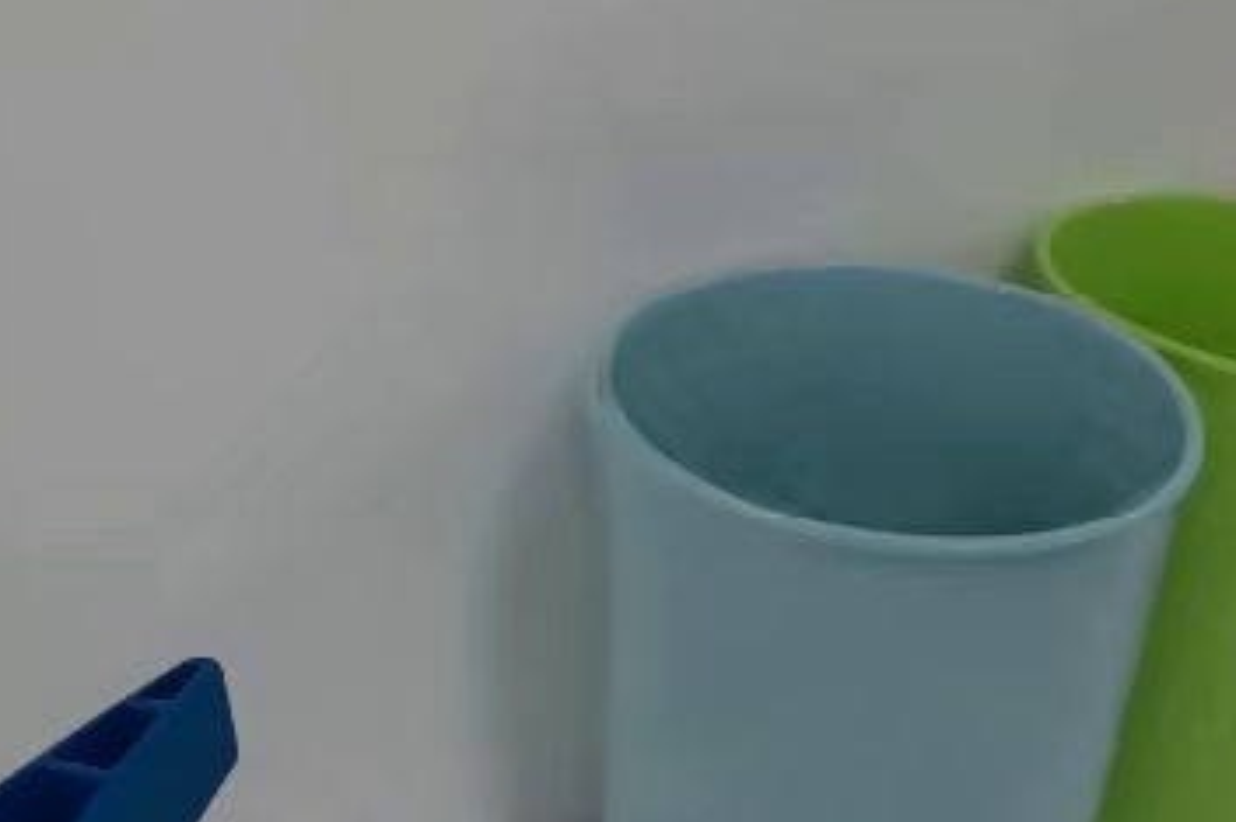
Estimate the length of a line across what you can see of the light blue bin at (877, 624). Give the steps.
Physical size ≈ 13.7 cm
Edges: (610, 711), (1118, 711)
Apparent size = 1118 - 610 = 508 px
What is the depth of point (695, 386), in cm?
42.3
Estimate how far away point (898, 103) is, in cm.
45.0
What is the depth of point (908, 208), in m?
0.47
